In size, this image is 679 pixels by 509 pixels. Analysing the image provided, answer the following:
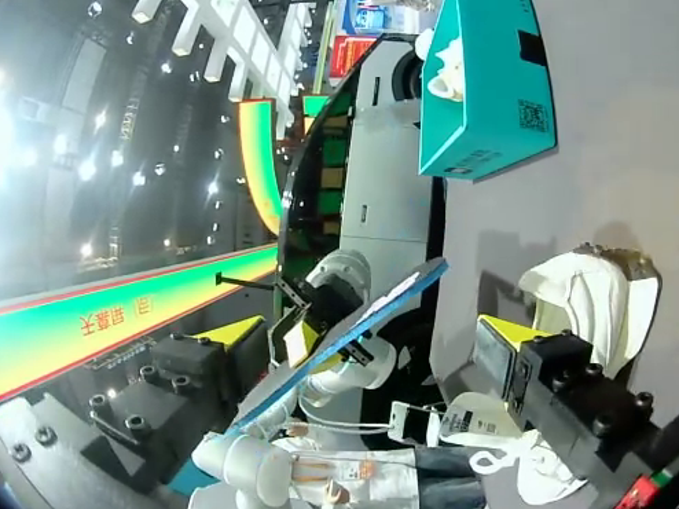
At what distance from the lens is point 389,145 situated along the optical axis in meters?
2.496

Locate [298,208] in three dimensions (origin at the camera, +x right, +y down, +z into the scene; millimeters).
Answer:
(-394, -438, 2770)

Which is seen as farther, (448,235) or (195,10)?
(195,10)

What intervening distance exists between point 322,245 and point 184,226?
4.684m

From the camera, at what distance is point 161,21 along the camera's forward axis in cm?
361.9

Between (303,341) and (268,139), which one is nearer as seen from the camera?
(303,341)

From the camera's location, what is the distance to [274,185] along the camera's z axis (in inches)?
256.71

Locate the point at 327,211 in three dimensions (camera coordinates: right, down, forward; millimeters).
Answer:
(-113, -409, 2744)

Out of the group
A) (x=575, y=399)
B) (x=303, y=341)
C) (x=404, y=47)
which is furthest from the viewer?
(x=404, y=47)

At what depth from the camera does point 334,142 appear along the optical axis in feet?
8.640

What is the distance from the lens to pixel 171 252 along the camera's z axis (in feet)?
18.589

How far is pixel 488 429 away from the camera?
8.13 inches

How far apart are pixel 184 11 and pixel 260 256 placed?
6.140 metres

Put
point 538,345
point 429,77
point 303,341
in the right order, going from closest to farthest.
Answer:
point 538,345 → point 303,341 → point 429,77

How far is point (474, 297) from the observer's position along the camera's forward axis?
61.4 cm

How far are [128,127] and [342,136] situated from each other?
14.754 feet

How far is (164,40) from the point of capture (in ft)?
13.023

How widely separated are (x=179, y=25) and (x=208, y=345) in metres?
7.182

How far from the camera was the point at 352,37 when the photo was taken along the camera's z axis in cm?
588.5

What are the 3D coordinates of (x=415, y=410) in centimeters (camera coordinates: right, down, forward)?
(61.5, 137.0, 220.7)

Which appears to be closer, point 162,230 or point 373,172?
point 373,172

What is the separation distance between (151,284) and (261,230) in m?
2.969

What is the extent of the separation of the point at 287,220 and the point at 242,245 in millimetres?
4549
